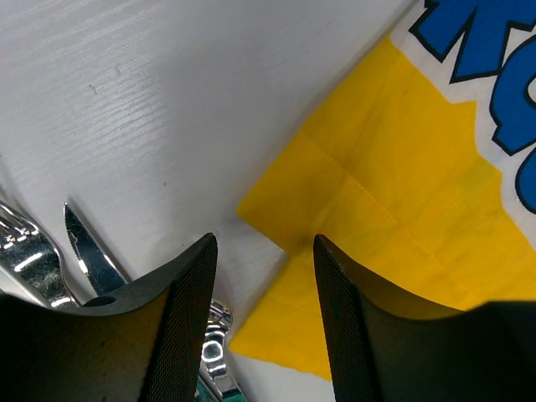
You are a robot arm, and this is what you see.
how much do we shift the wrist sideways to center the fingers on the yellow cloth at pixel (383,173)
Give it in cm.
5.4 to the right
Tell me how much farther the gripper must advance to line up with the yellow cloth. Give it in cm. Digits only.
2.2
